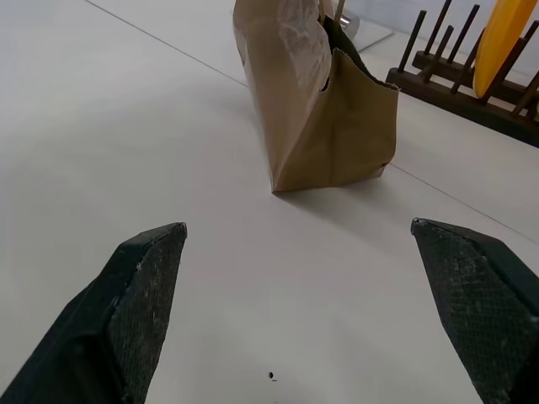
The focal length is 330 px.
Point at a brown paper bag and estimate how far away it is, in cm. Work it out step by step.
Pixel: (328, 128)
Endpoints: (254, 101), (368, 73)
Apparent span = √((368 − 254)² + (101 − 73)²) = 117 px
Physical span ≈ 8.5 cm
Distance from the camera = focal length × physical span / apparent span = 330 × 8.5 / 117 = 24.0 cm
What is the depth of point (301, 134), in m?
0.232
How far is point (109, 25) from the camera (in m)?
0.492
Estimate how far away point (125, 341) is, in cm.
6.3
